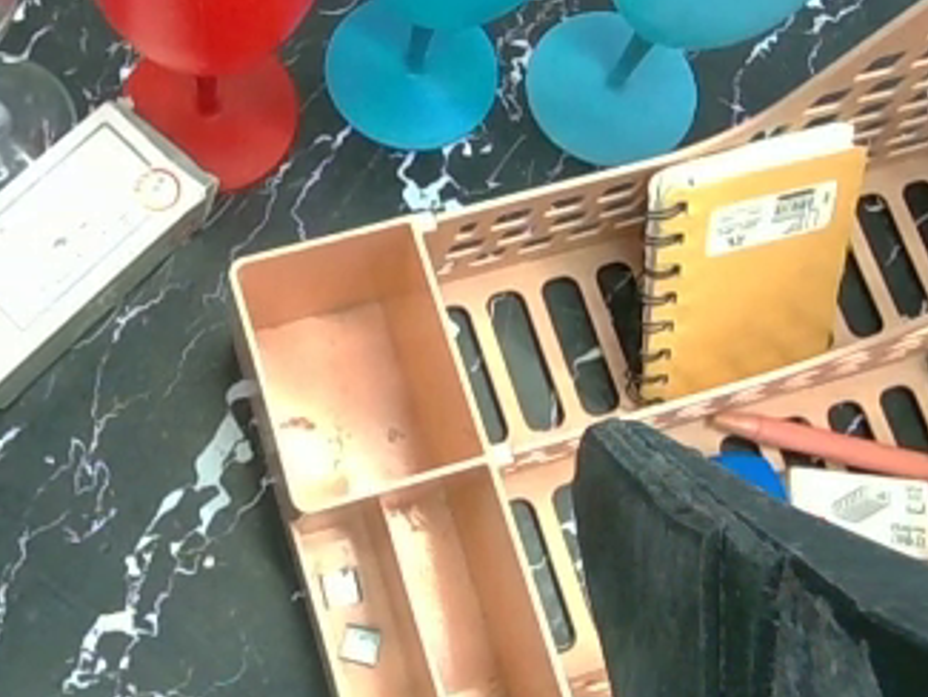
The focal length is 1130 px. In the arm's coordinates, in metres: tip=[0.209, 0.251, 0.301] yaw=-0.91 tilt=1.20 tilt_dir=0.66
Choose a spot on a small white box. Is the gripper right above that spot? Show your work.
Small white box: pixel (87, 224)
Going straight down, the gripper lands at: (265, 596)
Error right in the picture ≈ -0.066 m
Error up in the picture ≈ 0.131 m
Picture right, in the arm's axes = (cos(yaw), sin(yaw)) = (cos(-0.91), sin(-0.91)) = (0.614, -0.790)
Picture up, in the arm's axes = (-sin(yaw), cos(yaw)) = (0.790, 0.614)
Move = error right × picture right + error up × picture up = -0.066 × (0.614, -0.790) + 0.131 × (0.790, 0.614) = (0.063, 0.133) m
Goal = tip + move = (0.209, 0.251) + (0.063, 0.133) = (0.272, 0.384) m
Distance to move = √(0.063² + 0.133²) = 0.147 m
Lined up (within 0.02 m)? 0.147 ≥ 0.02, so no
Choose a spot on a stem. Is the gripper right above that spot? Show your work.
Stem: pixel (618, 75)
Going straight down, the gripper lands at: (265, 596)
Error right in the picture ≈ 0.148 m
Error up in the picture ≈ 0.209 m
Picture right, in the arm's axes = (cos(yaw), sin(yaw)) = (cos(-0.91), sin(-0.91)) = (0.614, -0.790)
Picture up, in the arm's axes = (-sin(yaw), cos(yaw)) = (0.790, 0.614)
Move = error right × picture right + error up × picture up = 0.148 × (0.614, -0.790) + 0.209 × (0.790, 0.614) = (0.256, 0.011) m
Goal = tip + move = (0.209, 0.251) + (0.256, 0.011) = (0.465, 0.262) m
Distance to move = √(0.256² + 0.011²) = 0.256 m
Lined up (within 0.02 m)? 0.256 ≥ 0.02, so no
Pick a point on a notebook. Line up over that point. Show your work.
Notebook: pixel (752, 218)
Going straight down, the gripper lands at: (265, 596)
Error right in the picture ≈ 0.171 m
Error up in the picture ≈ 0.122 m
Picture right, in the arm's axes = (cos(yaw), sin(yaw)) = (cos(-0.91), sin(-0.91)) = (0.614, -0.790)
Picture up, in the arm's axes = (-sin(yaw), cos(yaw)) = (0.790, 0.614)
Move = error right × picture right + error up × picture up = 0.171 × (0.614, -0.790) + 0.122 × (0.790, 0.614) = (0.201, -0.060) m
Goal = tip + move = (0.209, 0.251) + (0.201, -0.060) = (0.410, 0.191) m
Distance to move = √(0.201² + (-0.060)²) = 0.210 m
Lined up to begin with (within 0.02 m)? 0.210 ≥ 0.02, so no
